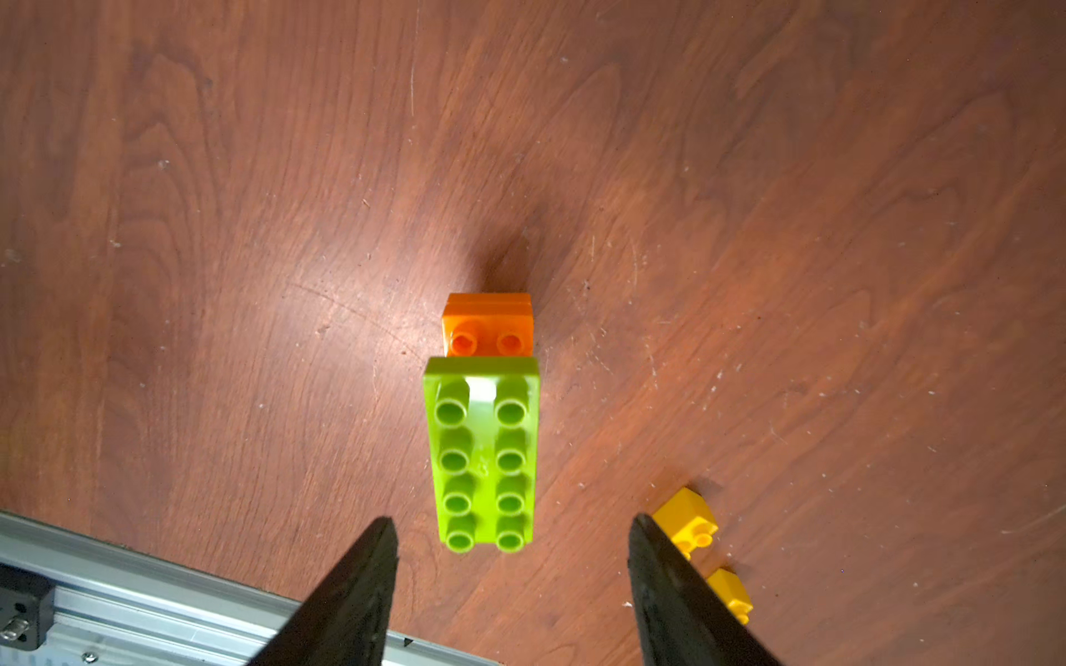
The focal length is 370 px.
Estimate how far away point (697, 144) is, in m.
0.144
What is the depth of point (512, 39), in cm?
13.1
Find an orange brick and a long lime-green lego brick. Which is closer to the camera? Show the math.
Orange brick: pixel (486, 322), depth ≈ 12.7 cm
Long lime-green lego brick: pixel (483, 392), depth ≈ 9.9 cm
Depths: 9.9 < 12.7
Answer: long lime-green lego brick
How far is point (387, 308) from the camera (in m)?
0.171
